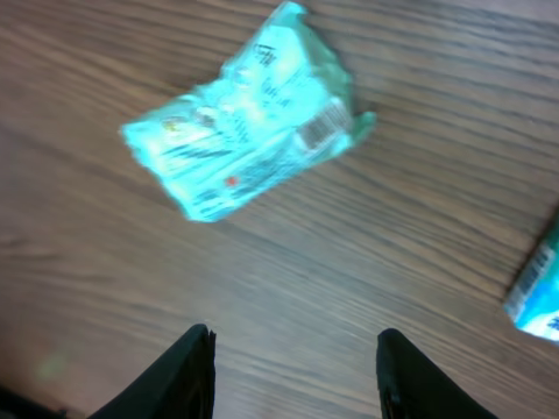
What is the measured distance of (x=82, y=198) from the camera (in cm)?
28.6

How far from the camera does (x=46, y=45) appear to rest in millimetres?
246

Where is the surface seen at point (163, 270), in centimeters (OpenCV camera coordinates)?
(-8.6, 4.6, 28.8)

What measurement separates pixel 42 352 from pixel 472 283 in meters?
0.386

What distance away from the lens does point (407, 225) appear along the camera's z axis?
21.9 cm

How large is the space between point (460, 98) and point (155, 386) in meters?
0.186

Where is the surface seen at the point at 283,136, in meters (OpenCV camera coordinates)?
(0.002, -0.034, 0.179)

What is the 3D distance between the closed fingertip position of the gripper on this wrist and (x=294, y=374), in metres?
0.217

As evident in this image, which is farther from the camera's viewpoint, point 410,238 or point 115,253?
point 115,253

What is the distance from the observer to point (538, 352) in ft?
0.735

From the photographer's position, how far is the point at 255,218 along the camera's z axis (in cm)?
24.8

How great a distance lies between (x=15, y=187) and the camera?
302 mm

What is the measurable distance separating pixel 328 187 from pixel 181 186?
8.4 cm

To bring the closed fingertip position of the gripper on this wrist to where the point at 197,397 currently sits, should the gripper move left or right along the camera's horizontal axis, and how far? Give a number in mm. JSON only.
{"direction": "left", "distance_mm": 24}

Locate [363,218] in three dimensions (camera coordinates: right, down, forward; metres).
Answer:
(0.051, 0.005, 0.225)

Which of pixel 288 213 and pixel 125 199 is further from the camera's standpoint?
pixel 125 199

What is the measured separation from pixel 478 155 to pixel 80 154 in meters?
0.255

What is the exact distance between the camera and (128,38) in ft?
0.746

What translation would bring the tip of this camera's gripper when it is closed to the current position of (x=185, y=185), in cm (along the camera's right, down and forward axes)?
(-5.4, -4.7, 10.5)

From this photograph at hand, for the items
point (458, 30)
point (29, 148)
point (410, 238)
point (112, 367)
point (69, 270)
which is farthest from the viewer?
point (112, 367)

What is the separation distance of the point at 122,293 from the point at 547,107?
314 millimetres

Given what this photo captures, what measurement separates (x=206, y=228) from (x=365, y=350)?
5.50 inches

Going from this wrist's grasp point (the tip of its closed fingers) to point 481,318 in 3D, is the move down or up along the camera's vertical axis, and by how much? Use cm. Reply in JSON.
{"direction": "down", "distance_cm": 3.4}

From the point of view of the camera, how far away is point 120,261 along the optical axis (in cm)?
29.8

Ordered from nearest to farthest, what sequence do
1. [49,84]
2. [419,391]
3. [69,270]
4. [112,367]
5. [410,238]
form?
[419,391] < [410,238] < [49,84] < [69,270] < [112,367]

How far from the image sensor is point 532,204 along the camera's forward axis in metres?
0.193

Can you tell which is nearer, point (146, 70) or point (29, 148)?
point (146, 70)
